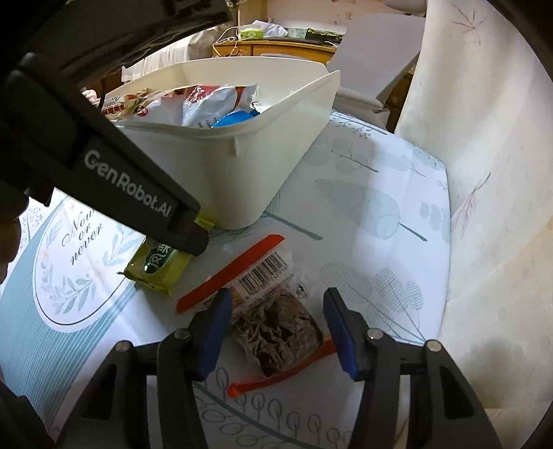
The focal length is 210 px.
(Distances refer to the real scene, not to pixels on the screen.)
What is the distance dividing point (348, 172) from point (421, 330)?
0.528 feet

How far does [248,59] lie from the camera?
24.4 cm

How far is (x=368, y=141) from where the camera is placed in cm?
25.1

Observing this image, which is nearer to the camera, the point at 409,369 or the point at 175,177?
the point at 409,369

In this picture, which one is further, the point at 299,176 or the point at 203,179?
the point at 299,176

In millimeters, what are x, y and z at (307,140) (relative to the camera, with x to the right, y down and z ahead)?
(30, -83, 196)

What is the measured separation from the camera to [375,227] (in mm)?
162

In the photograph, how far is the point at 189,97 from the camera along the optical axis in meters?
0.138

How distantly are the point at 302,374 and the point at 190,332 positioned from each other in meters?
0.068

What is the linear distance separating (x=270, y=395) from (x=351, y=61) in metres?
0.846

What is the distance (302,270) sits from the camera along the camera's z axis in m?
0.138

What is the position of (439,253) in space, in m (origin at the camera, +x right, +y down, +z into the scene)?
(0.146, 0.024, 0.148)

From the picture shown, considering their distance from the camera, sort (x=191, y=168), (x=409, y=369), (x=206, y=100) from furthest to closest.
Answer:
1. (x=206, y=100)
2. (x=191, y=168)
3. (x=409, y=369)

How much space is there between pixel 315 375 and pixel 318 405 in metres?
0.019

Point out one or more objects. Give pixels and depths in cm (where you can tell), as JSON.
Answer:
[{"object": "cream bin", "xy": [263, 173], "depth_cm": 12.6}, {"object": "clear packet", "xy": [277, 325]}]

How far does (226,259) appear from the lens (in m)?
0.140

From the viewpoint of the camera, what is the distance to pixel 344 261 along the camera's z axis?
0.468 ft

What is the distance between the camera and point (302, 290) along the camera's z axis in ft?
0.412
